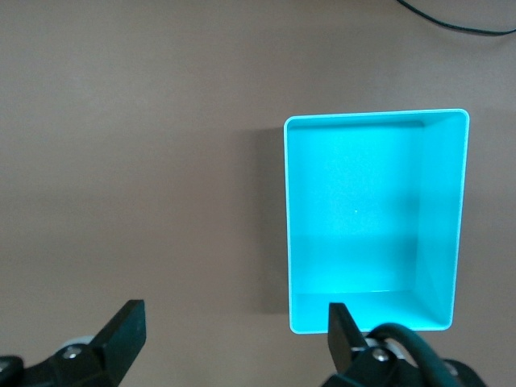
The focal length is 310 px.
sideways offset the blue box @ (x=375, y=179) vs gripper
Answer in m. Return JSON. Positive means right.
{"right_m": 0.206}
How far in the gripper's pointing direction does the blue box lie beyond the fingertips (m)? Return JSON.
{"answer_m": 0.359}
